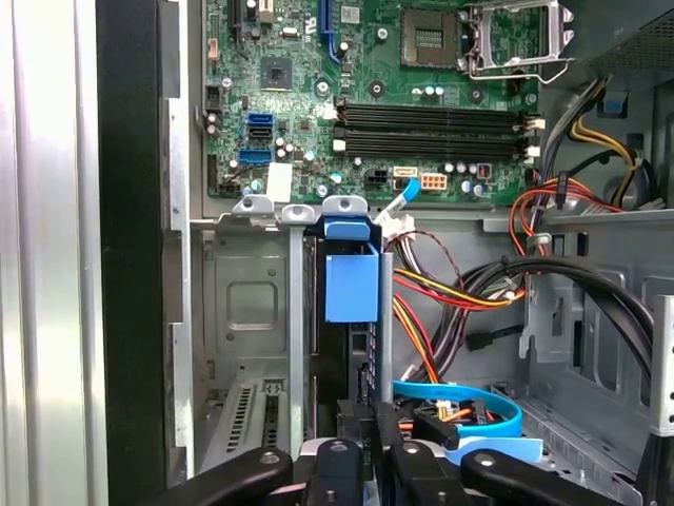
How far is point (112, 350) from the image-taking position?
0.136 metres

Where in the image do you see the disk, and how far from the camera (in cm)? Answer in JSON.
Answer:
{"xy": [353, 359], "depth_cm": 16.7}

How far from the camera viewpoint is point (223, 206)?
29.7 cm

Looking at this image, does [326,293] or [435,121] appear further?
[435,121]

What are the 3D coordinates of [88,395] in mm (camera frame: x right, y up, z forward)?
(-184, -102, 306)

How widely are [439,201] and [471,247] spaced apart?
4.6 centimetres

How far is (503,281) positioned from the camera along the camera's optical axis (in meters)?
0.286

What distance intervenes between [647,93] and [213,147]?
0.347 m

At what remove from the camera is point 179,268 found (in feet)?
0.477

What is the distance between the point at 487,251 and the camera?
331mm

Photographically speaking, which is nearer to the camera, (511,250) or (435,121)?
(435,121)

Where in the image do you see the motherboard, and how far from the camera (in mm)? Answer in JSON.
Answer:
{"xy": [400, 95], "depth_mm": 304}

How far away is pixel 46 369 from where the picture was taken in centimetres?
30.1

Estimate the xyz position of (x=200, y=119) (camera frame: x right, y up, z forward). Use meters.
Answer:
(-0.093, 0.094, 0.282)

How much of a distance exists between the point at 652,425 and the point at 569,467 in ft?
0.207

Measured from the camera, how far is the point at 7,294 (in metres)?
0.295

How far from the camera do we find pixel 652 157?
34.0cm

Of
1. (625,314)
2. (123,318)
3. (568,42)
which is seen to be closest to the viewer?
(123,318)

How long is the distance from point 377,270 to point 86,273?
0.787ft
